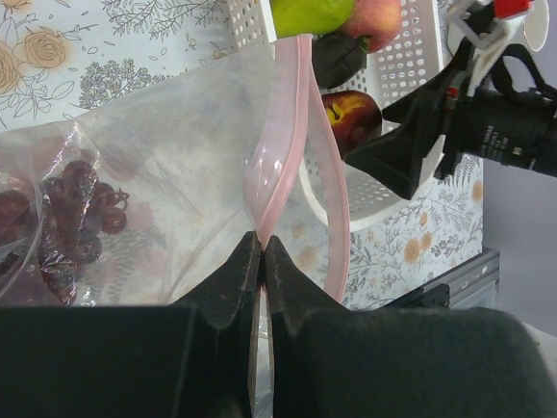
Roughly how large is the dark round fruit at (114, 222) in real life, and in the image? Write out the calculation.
Real size: about 2.3 cm
Edges: (114, 207), (114, 234)
Size in the image = 234 - 207 = 27 px
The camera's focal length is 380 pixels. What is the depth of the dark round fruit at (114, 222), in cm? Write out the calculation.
Depth = focal length * real size / size in the image = 380 * 2.3 / 27 = 32.4 cm
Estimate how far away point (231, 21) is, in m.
0.366
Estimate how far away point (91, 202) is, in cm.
30.2
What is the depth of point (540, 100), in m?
0.280
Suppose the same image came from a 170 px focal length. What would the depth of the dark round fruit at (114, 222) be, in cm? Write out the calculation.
Depth = focal length * real size / size in the image = 170 * 2.3 / 27 = 14.5 cm
